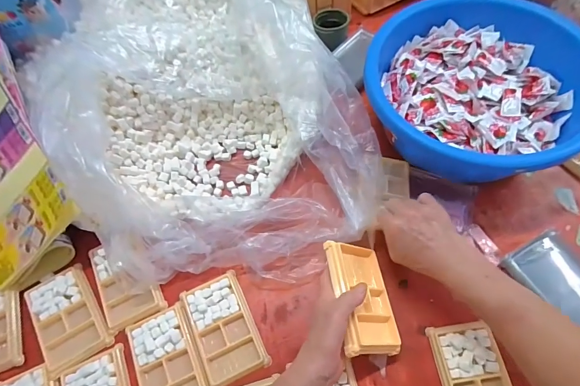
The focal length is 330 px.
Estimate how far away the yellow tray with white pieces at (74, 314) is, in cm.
44.9
